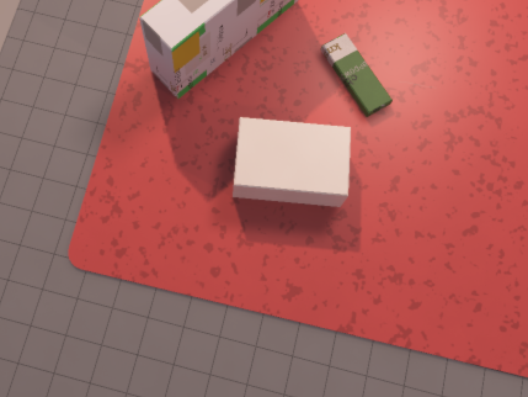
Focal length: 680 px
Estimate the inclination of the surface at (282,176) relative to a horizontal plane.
About 0 degrees.

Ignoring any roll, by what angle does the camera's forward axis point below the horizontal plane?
About 75 degrees.

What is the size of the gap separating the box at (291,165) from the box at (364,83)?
About 2 centimeters.

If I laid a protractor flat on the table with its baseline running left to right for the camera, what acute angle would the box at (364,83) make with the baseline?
About 59 degrees.

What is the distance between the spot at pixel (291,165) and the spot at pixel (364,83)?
About 8 centimeters.

